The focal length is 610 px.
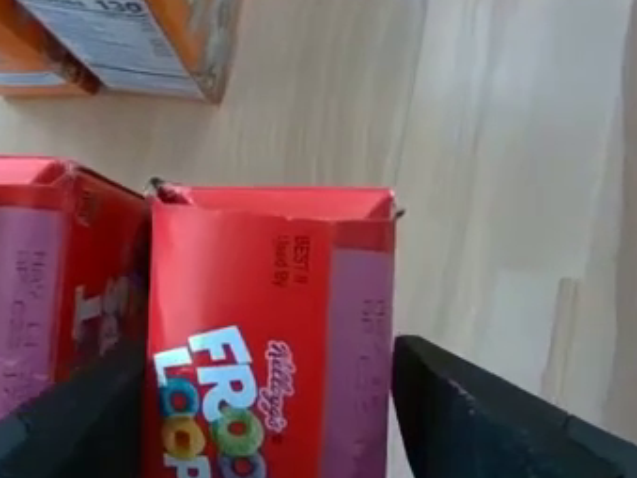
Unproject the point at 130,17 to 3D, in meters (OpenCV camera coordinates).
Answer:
(-0.046, -0.054, 0.146)

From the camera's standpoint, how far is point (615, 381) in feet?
1.153

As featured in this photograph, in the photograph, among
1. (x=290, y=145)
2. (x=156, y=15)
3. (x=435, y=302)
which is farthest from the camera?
(x=435, y=302)

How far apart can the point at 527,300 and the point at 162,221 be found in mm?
301

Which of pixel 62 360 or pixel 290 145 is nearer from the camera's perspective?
pixel 62 360

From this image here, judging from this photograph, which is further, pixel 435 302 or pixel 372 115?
pixel 435 302

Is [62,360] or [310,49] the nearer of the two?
[62,360]

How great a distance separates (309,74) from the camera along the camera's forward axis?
22.0cm

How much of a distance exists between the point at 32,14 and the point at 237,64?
0.271ft

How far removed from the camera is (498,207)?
0.361 metres

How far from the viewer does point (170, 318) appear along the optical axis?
0.089 metres

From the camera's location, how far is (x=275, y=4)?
0.223 meters

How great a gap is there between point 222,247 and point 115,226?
0.040 metres

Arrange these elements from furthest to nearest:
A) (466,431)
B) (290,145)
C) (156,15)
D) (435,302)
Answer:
(435,302)
(290,145)
(156,15)
(466,431)

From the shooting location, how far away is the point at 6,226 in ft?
0.312

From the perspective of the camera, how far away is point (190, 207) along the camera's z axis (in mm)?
90

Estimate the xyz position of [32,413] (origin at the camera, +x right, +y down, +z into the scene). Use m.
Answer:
(-0.035, 0.021, 0.069)

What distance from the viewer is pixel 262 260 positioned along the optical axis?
8.8cm

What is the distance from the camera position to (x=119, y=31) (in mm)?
156

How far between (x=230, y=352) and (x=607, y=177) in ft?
1.066

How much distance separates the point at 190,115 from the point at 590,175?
9.46 inches

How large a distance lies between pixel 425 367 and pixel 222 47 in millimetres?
146

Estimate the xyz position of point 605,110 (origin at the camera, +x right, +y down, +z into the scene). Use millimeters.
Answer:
(155, -70, 364)
